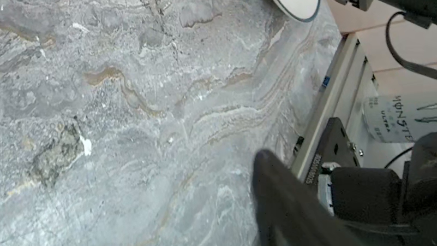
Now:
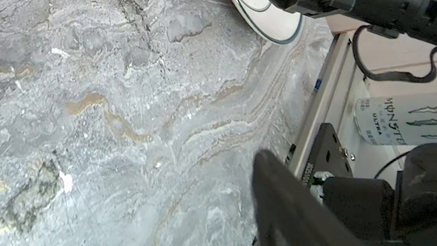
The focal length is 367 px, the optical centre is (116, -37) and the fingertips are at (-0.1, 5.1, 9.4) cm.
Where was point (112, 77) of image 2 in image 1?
[128, 54]
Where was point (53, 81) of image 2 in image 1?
[74, 52]
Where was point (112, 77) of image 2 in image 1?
[128, 54]
